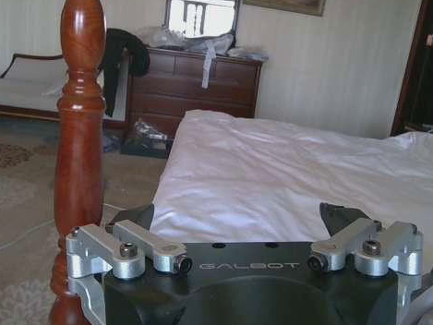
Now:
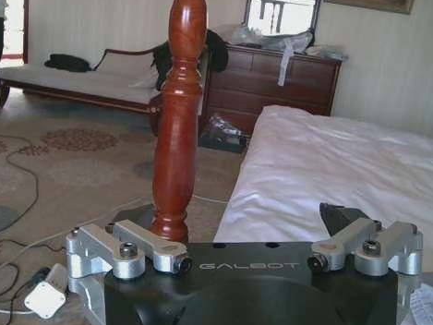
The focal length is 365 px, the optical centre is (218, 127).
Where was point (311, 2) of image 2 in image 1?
[232, 4]
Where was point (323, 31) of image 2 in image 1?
[244, 33]
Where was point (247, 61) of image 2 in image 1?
[170, 64]
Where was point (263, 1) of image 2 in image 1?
[186, 2]
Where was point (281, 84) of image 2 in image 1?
[205, 86]
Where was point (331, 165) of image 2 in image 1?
[252, 171]
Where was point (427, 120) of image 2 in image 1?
[343, 115]
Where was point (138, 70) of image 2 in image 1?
[52, 76]
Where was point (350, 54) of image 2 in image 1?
[270, 54]
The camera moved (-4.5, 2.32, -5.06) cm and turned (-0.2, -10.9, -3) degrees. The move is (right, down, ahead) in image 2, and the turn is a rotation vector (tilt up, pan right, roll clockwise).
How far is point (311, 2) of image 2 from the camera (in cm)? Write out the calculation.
Same point in image 1: (232, 4)
Lens distortion: small
With the camera's turn undone = (232, 4) rotated by (0.2, 10.9, 3) degrees = (310, 2)
Disparity in x = 310 − 311 = -1 px, too small to triangulate
Estimated depth ≈ 349.8 cm
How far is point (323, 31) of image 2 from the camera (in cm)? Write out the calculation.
Same point in image 1: (244, 33)
Lens distortion: small
With the camera's turn undone = (244, 33) rotated by (0.2, 10.9, 3) degrees = (321, 32)
Disparity in x = 321 − 323 = -2 px, too small to triangulate
Estimated depth ≈ 358.7 cm
